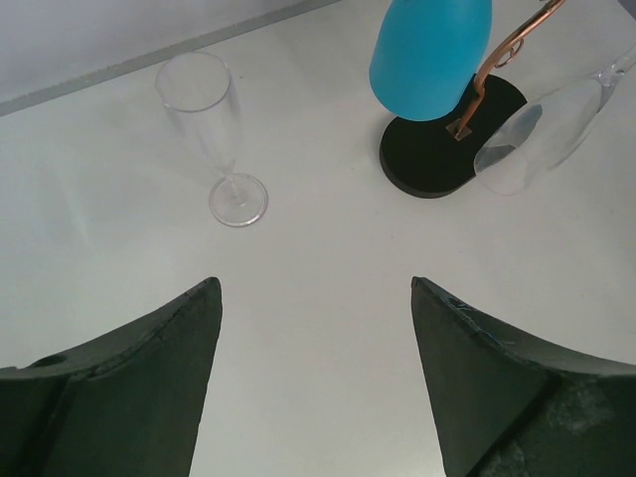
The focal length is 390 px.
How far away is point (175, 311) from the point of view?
0.108m

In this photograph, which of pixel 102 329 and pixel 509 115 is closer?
pixel 102 329

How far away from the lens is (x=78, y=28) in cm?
47.4

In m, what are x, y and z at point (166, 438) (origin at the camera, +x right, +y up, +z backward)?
(-0.039, -0.050, -0.096)

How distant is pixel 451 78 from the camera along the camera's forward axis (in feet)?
0.899

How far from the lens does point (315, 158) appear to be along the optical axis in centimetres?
49.2

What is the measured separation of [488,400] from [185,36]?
614 mm

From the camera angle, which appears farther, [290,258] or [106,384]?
[290,258]

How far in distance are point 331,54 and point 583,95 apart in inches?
14.83

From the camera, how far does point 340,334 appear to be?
0.425 meters

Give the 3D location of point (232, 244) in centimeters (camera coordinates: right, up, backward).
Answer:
(-10.4, -0.7, -45.3)

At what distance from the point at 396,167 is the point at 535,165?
0.196 meters

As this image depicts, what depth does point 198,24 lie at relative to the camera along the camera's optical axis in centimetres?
54.3

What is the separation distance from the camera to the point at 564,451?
61 mm

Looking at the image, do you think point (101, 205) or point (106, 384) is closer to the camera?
point (106, 384)

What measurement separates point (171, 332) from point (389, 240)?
382mm

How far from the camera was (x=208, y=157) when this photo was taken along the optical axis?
1.069 ft
